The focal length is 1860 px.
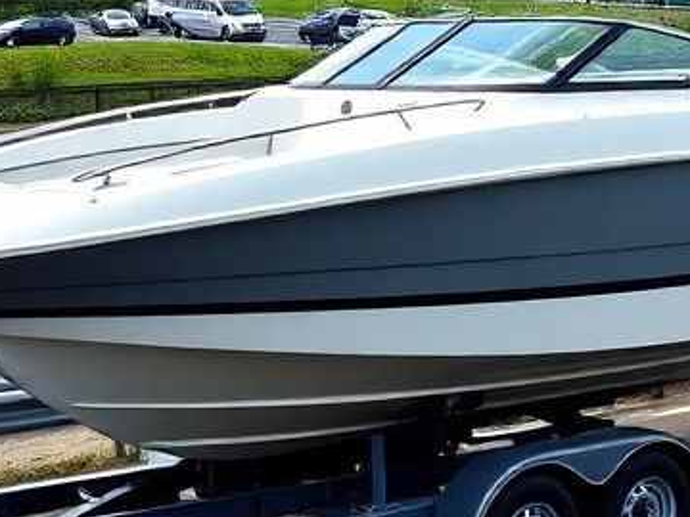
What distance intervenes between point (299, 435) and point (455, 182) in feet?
4.73

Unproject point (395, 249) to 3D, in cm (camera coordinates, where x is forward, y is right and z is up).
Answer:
(842, 23, 4)

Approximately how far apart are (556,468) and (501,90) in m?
1.91

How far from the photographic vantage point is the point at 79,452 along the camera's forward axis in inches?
467

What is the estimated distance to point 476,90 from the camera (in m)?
9.41

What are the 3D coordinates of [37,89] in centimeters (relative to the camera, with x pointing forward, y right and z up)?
(4388, -719, 397)

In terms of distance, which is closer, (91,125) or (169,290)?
(169,290)

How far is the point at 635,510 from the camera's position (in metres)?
9.42

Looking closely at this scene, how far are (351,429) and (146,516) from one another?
1.06 metres

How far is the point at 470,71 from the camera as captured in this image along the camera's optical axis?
379 inches

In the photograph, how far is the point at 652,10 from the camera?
73.4 meters

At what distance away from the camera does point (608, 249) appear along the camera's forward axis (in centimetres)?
897

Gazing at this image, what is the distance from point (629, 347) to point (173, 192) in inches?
102

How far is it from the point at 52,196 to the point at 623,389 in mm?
3410

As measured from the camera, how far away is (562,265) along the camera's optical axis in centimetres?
887

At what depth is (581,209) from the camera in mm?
8851

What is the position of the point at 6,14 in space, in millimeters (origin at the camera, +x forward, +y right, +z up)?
(72663, -13104, 9478)

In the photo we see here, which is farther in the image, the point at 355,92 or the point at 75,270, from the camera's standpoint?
the point at 355,92

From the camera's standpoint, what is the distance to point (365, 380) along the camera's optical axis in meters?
8.62

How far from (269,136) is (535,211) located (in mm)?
1316

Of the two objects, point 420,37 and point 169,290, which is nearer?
point 169,290
